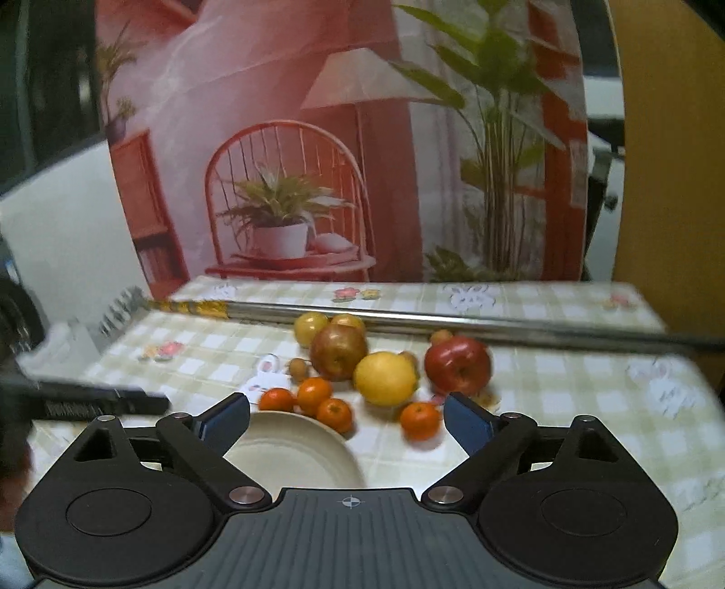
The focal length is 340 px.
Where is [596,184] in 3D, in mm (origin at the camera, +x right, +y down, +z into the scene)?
(722, -384, 736)

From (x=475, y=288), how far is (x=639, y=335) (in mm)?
288

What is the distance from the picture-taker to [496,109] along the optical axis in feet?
1.821

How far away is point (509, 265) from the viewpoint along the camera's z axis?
0.719 metres

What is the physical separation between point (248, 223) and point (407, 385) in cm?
65.8

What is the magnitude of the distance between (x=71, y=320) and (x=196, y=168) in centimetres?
99.9

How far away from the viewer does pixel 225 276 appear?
91.2 centimetres

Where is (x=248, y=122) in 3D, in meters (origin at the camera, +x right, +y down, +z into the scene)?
(-0.236, -0.452, 0.670)

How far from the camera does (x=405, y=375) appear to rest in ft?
1.062

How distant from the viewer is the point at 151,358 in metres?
0.479

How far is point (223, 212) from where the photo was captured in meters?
0.809

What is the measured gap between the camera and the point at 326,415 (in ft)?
1.016

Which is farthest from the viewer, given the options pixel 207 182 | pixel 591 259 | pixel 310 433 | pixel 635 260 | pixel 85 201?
pixel 85 201

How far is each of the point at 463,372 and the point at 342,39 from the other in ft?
2.247

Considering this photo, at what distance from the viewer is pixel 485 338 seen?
0.402 m

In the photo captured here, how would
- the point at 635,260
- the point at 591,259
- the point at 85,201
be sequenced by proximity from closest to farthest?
the point at 635,260, the point at 591,259, the point at 85,201

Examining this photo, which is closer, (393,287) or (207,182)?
(393,287)

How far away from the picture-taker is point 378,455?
0.957ft

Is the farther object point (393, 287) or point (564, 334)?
point (393, 287)

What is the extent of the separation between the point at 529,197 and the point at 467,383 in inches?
20.87

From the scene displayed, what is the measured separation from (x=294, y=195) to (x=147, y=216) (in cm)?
48.3

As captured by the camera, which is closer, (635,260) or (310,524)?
(310,524)

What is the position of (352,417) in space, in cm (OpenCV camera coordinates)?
(0.3, 9.9, 31.7)
